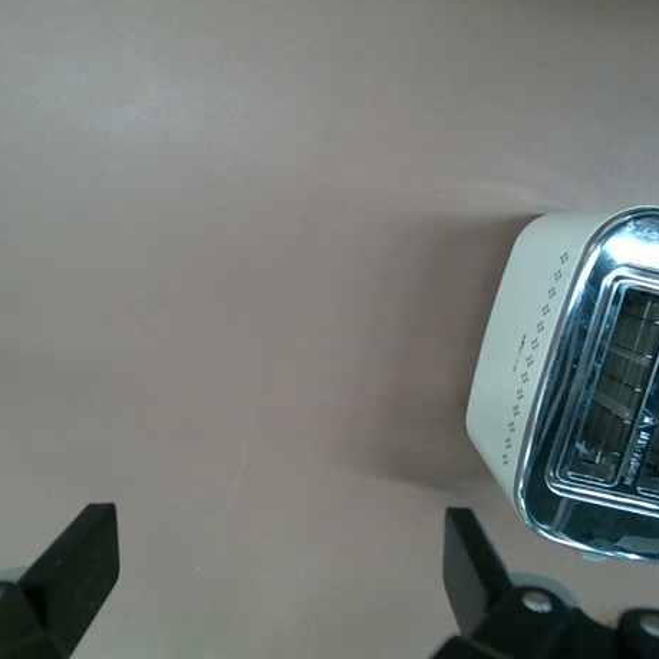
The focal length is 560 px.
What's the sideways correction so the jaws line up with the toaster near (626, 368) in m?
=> 0.232 m right
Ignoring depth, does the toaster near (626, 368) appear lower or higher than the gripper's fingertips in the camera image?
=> higher
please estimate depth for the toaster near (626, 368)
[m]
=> 0.397 m
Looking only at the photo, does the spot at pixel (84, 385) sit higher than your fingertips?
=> yes
